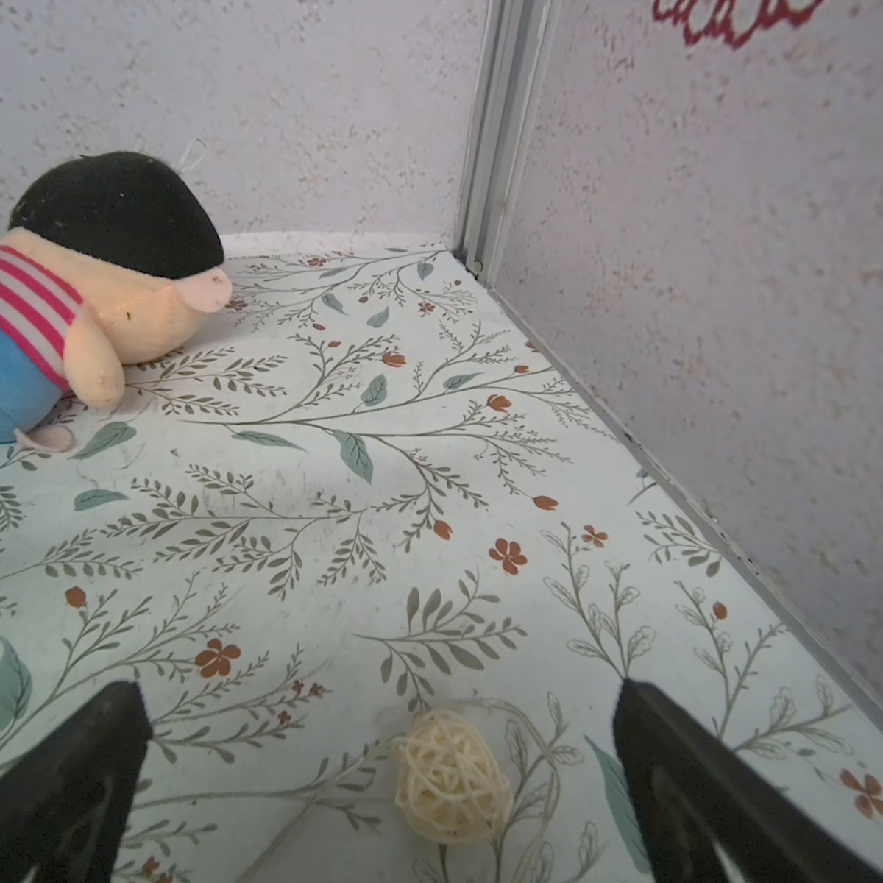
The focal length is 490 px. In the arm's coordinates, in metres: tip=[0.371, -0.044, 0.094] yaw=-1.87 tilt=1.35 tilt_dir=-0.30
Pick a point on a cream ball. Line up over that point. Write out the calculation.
Cream ball: pixel (450, 775)
Where the gripper would land: (372, 842)
Offset right in the image ≈ 0.020 m
Offset up in the image ≈ 0.008 m
Image right, in the arm's axes = (cos(yaw), sin(yaw)) = (cos(-1.87), sin(-1.87)) = (-0.295, -0.956)
Image up, in the arm's axes = (-sin(yaw), cos(yaw)) = (0.956, -0.295)
Move = offset right × image right + offset up × image up = 0.020 × (-0.295, -0.956) + 0.008 × (0.956, -0.295) = (0.002, -0.021) m
Goal = tip + move = (0.371, -0.044) + (0.002, -0.021) = (0.373, -0.065) m
Distance to move = √(0.002² + (-0.021)²) = 0.021 m
Lined up already (within 0.02 m)? 0.021 ≥ 0.02, so no
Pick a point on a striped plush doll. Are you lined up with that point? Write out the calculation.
Striped plush doll: pixel (40, 305)
Where the gripper would land: (372, 842)
Offset right in the image ≈ -0.161 m
Offset up in the image ≈ 0.169 m
Image right, in the arm's axes = (cos(yaw), sin(yaw)) = (cos(-1.87), sin(-1.87)) = (-0.295, -0.956)
Image up, in the arm's axes = (-sin(yaw), cos(yaw)) = (0.956, -0.295)
Move = offset right × image right + offset up × image up = -0.161 × (-0.295, -0.956) + 0.169 × (0.956, -0.295) = (0.209, 0.104) m
Goal = tip + move = (0.371, -0.044) + (0.209, 0.104) = (0.580, 0.060) m
Distance to move = √(0.209² + 0.104²) = 0.233 m
Lined up (within 0.02 m)? 0.233 ≥ 0.02, so no
